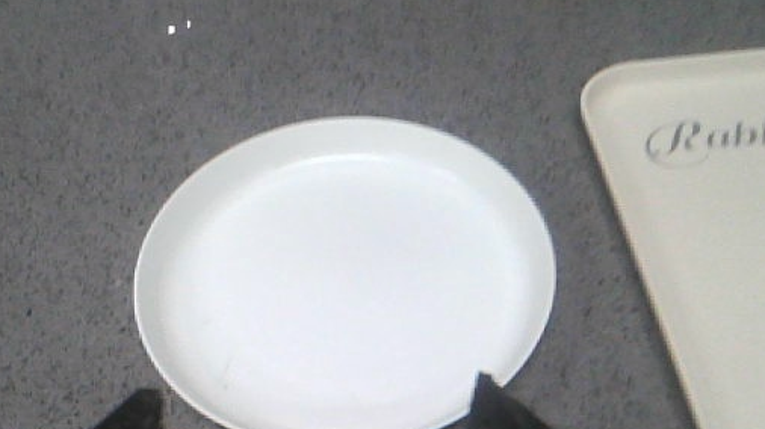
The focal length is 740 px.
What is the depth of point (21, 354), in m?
0.338
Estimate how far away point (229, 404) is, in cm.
30.2
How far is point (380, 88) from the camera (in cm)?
42.5
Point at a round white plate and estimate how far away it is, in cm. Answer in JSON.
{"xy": [345, 268], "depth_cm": 34.9}
